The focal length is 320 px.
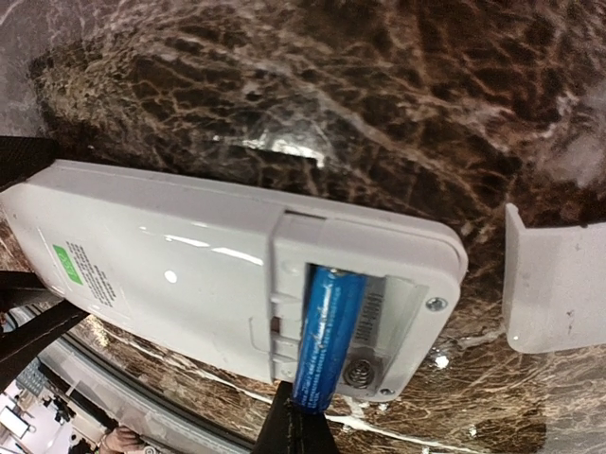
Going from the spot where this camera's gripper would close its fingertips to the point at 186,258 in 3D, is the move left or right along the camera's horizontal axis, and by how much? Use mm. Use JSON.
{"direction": "left", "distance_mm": 21}

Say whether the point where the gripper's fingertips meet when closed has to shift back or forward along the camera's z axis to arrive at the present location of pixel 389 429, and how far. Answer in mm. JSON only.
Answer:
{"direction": "forward", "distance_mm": 27}

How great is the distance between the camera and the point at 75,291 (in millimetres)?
89

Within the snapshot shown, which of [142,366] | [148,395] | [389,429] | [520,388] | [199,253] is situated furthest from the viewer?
[148,395]

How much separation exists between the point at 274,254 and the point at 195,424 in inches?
10.03

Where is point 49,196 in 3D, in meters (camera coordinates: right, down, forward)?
(-0.061, -0.008, 0.065)

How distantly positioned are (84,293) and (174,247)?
0.179ft

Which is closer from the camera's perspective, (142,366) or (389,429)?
(389,429)

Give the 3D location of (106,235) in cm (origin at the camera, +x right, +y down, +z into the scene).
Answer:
(-4.2, 0.2, 6.5)

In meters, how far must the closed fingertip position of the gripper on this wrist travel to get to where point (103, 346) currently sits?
0.174

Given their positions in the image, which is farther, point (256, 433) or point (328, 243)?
point (256, 433)

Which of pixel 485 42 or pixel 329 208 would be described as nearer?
pixel 485 42

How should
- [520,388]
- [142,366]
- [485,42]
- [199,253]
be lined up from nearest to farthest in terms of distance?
[485,42] < [199,253] < [520,388] < [142,366]

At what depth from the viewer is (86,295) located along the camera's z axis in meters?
0.088

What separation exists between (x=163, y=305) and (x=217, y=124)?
0.045 m

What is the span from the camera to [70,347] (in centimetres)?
25.1

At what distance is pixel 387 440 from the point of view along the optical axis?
0.425 ft

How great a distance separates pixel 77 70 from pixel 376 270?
8.3 centimetres

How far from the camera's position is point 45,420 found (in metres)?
1.949

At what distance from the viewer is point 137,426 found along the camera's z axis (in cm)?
44.3

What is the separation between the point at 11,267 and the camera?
0.636 ft

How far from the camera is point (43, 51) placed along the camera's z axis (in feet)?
0.203

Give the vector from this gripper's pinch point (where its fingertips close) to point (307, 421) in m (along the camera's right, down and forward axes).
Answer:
(0.003, -0.005, -0.025)

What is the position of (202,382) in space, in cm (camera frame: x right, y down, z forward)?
(-4.9, 8.2, 15.4)

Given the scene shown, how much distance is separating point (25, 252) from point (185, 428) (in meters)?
0.235

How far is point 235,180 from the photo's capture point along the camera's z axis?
0.067m

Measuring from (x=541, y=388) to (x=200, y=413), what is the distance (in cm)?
21.4
